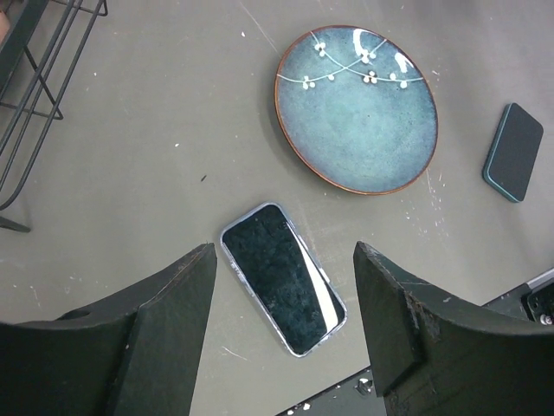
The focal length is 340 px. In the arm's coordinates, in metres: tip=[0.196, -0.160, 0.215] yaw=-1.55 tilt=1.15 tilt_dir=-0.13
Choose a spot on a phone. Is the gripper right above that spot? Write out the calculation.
Phone: at (273, 263)
Where the gripper would land: (223, 276)
Error right in the image ≈ 0.049 m
Error up in the image ≈ 0.014 m
Image right, in the arm's axes = (cos(yaw), sin(yaw)) = (cos(-1.55), sin(-1.55)) = (0.021, -1.000)
Image up, in the arm's axes = (-sin(yaw), cos(yaw)) = (1.000, 0.021)
Move = error right * image right + error up * image up = 0.049 * (0.021, -1.000) + 0.014 * (1.000, 0.021) = (0.015, -0.049) m
New position = tip + move = (0.196, -0.160) + (0.015, -0.049) = (0.211, -0.209) m
Length of the move = sqrt(0.015^2 + (-0.049)^2) = 0.051 m
Lined up (within 0.02 m)? 0.051 >= 0.02, so no
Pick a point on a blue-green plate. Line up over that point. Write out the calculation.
Blue-green plate: at (357, 112)
Where the gripper would land: (223, 276)
Error right in the image ≈ 0.152 m
Error up in the image ≈ 0.200 m
Image right, in the arm's axes = (cos(yaw), sin(yaw)) = (cos(-1.55), sin(-1.55)) = (0.021, -1.000)
Image up, in the arm's axes = (-sin(yaw), cos(yaw)) = (1.000, 0.021)
Move = error right * image right + error up * image up = 0.152 * (0.021, -1.000) + 0.200 * (1.000, 0.021) = (0.203, -0.148) m
New position = tip + move = (0.196, -0.160) + (0.203, -0.148) = (0.399, -0.308) m
Length of the move = sqrt(0.203^2 + (-0.148)^2) = 0.251 m
Already lined up (within 0.02 m)? 0.251 >= 0.02, so no
